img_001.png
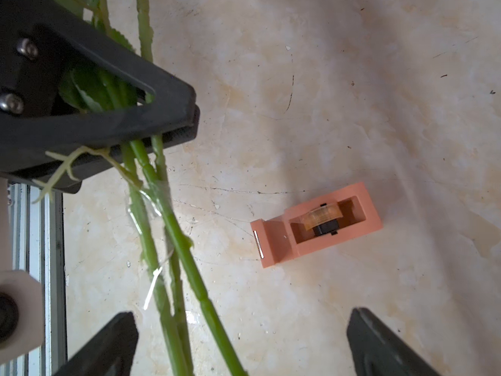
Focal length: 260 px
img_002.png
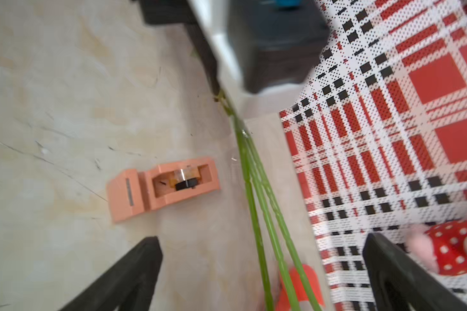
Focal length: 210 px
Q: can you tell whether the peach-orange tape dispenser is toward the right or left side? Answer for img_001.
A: right
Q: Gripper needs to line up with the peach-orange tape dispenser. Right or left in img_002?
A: left
